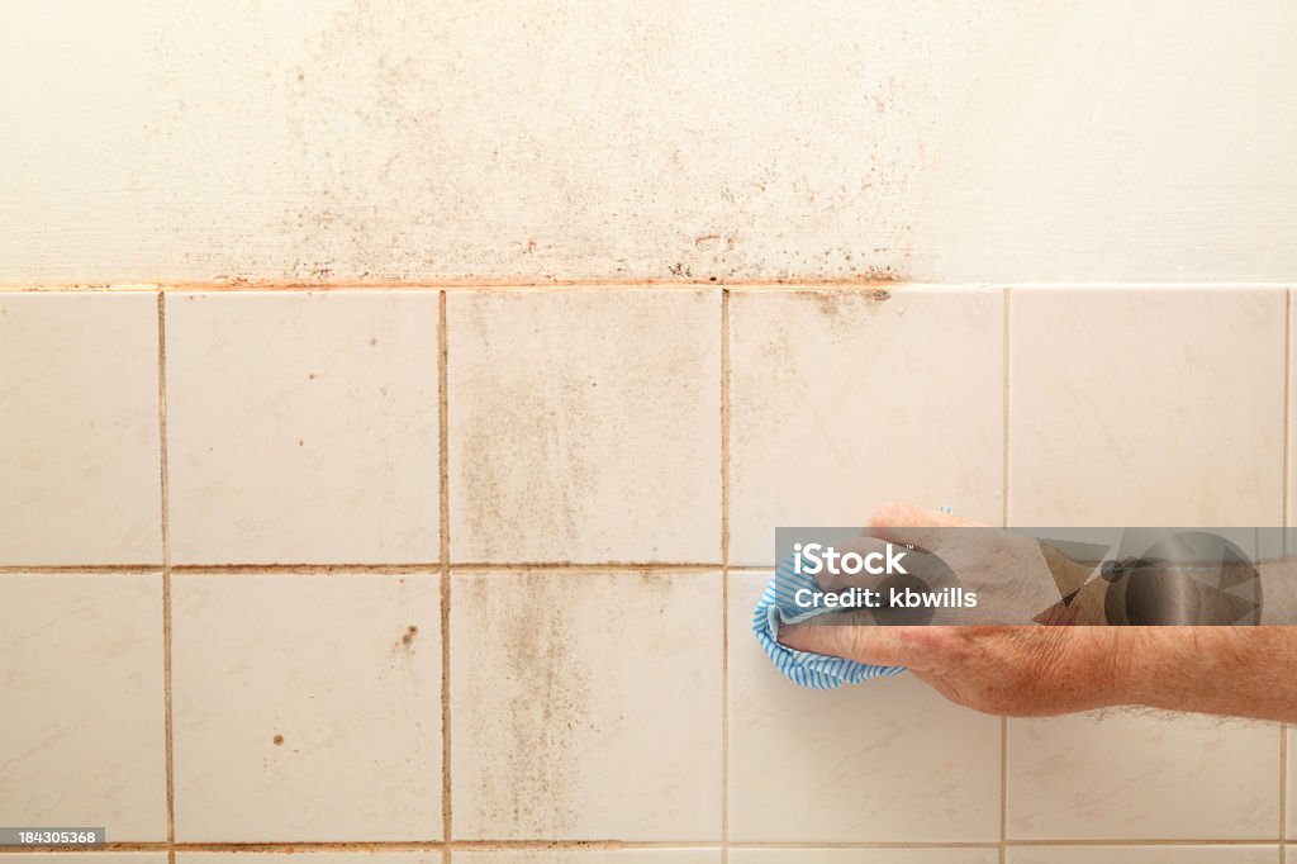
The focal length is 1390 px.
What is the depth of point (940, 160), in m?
0.75
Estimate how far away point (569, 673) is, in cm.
75.4
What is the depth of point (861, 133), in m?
0.75
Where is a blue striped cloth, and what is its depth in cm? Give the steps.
Position in the image: (796, 613)
Opposite edges: (765, 587), (845, 683)
Size in pixels = sqrt((845 - 765)^2 + (683 - 587)^2) = 125 px
Actual size: about 6.5 cm
Depth = focal length * actual size / size in pixels = 1390 * 6.5 / 125 = 72.3 cm
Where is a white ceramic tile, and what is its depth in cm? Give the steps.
Position in the image: (584, 426)
Opposite edges: (527, 290), (644, 560)
Size in pixels = sqrt((644 - 527)^2 + (560 - 290)^2) = 294 px
Actual size: about 15.8 cm
Depth = focal length * actual size / size in pixels = 1390 * 15.8 / 294 = 74.7 cm
